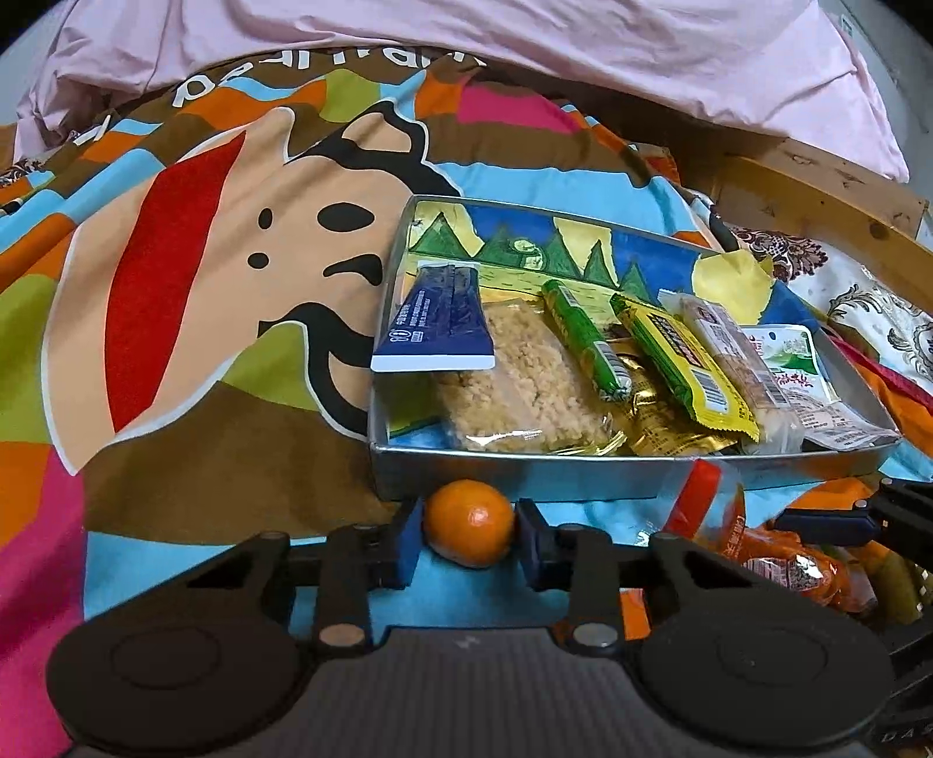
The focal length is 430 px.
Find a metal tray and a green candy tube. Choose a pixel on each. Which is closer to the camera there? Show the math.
Metal tray: pixel (406, 472), depth ≈ 15.2 cm
Green candy tube: pixel (597, 359), depth ≈ 19.0 cm
Depths: 15.2 < 19.0
Closer to the camera: metal tray
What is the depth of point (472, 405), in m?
0.184
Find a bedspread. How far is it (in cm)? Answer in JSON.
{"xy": [192, 259], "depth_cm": 19.9}
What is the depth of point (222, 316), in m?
0.199
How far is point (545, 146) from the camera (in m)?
0.387
